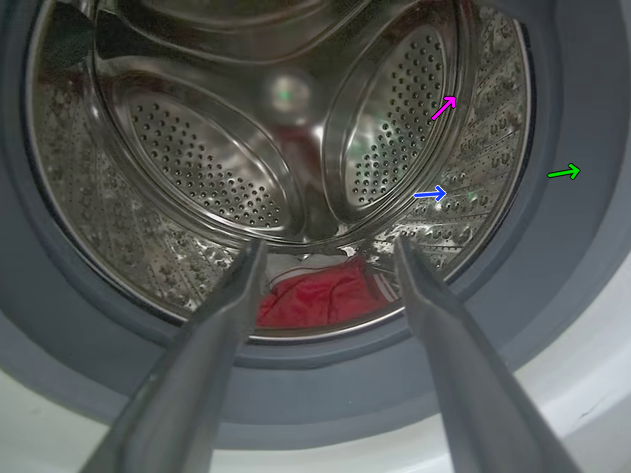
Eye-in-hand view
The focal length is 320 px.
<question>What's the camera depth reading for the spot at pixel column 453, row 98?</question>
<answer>approximately 49.8 cm</answer>
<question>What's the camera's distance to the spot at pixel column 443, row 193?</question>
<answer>approximately 49.3 cm</answer>
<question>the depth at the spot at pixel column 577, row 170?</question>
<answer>approximately 16.1 cm</answer>
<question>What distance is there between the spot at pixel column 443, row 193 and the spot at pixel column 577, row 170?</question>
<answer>approximately 33.8 cm</answer>
